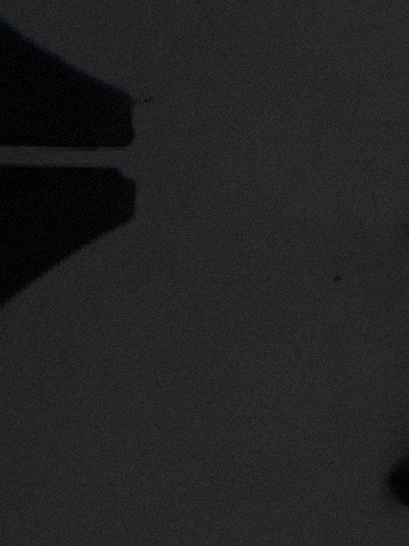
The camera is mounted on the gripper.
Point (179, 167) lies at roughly 37.2 centimeters from the camera.
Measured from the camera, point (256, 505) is 40.1 centimeters away.
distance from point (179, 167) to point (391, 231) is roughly 11.3 centimeters
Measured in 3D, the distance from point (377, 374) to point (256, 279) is 7.8 centimeters.
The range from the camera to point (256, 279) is 39.5 centimeters.
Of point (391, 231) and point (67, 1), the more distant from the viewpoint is point (391, 231).
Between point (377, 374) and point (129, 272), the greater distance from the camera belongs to point (377, 374).
